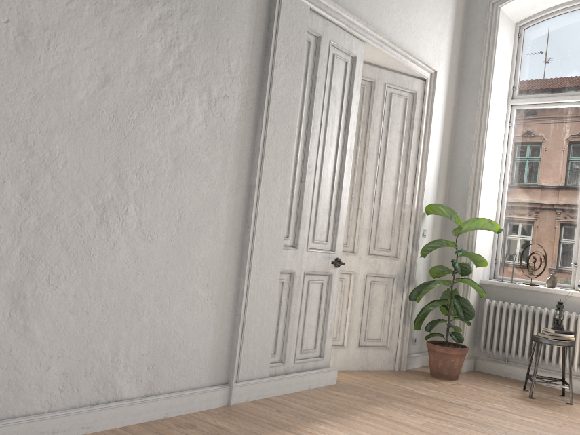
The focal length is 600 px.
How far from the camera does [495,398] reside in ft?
16.3

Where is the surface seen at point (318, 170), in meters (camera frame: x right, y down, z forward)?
(0.22, -0.36, 4.64)

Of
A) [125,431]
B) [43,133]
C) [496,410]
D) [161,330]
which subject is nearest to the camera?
[43,133]

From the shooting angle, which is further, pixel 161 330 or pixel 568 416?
pixel 568 416

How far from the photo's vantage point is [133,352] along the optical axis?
337 centimetres

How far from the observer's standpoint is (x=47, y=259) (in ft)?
9.66

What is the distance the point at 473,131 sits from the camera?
6212mm

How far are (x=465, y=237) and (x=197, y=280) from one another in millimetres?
3375

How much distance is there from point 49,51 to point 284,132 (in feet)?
5.76

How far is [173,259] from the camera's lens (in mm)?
3545

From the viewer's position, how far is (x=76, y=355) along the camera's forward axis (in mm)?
3096

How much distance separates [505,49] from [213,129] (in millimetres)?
3971

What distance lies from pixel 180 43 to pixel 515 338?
4.27m

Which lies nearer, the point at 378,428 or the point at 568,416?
the point at 378,428

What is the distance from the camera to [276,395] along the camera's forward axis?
14.1 ft

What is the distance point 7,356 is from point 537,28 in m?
5.97

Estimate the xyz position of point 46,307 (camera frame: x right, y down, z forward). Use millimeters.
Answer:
(-1191, 442, 2956)

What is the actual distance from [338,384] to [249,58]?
266cm

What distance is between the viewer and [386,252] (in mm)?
5660

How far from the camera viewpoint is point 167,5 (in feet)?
11.2

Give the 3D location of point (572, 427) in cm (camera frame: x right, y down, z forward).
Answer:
(206, 153, 432)

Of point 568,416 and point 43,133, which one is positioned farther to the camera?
point 568,416

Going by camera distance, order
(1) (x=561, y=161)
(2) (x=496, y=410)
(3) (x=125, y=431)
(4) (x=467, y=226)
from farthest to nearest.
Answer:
(1) (x=561, y=161) → (4) (x=467, y=226) → (2) (x=496, y=410) → (3) (x=125, y=431)
